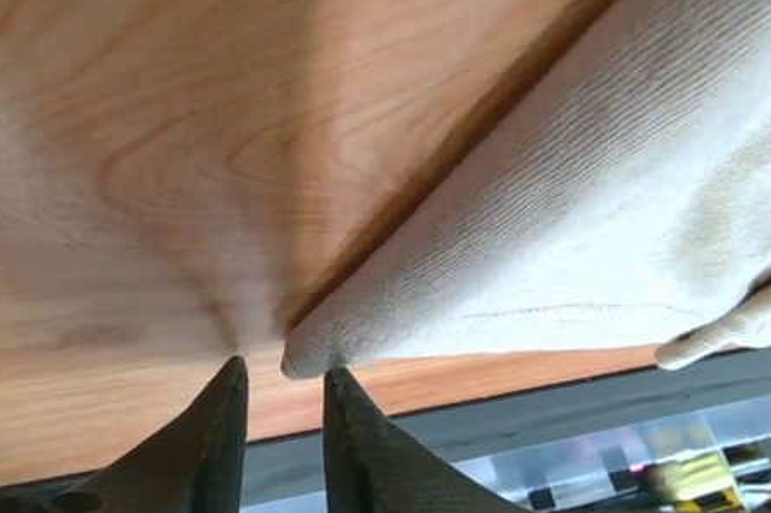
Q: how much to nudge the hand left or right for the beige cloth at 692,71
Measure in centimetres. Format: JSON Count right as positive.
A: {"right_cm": 4.5}
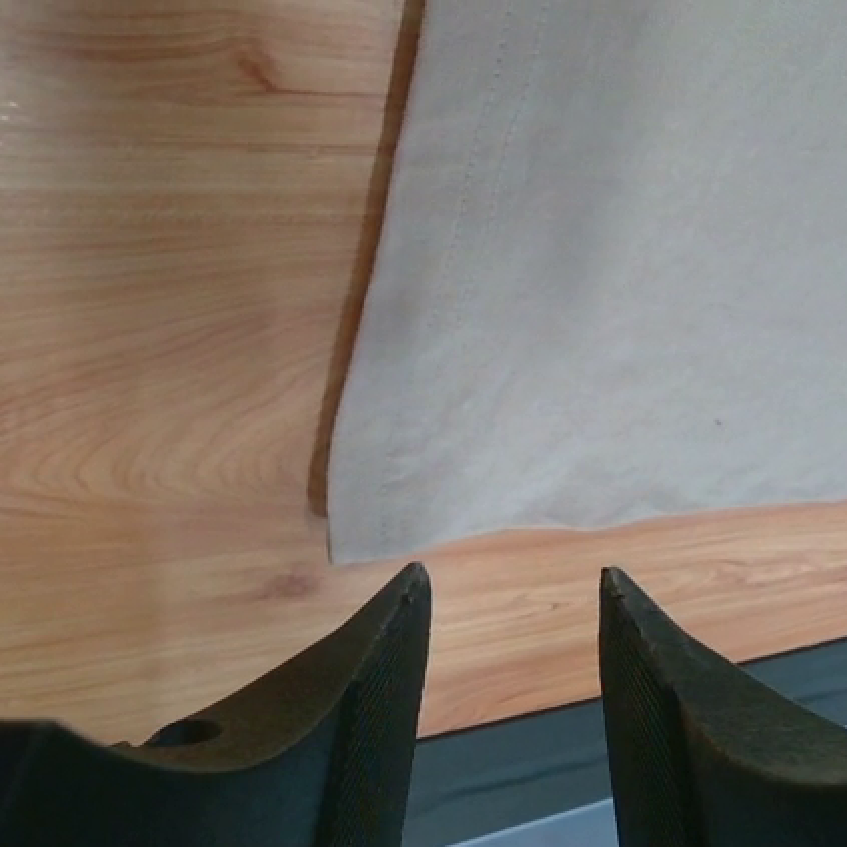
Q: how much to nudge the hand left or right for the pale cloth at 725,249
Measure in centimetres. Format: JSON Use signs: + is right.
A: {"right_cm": 5.2}
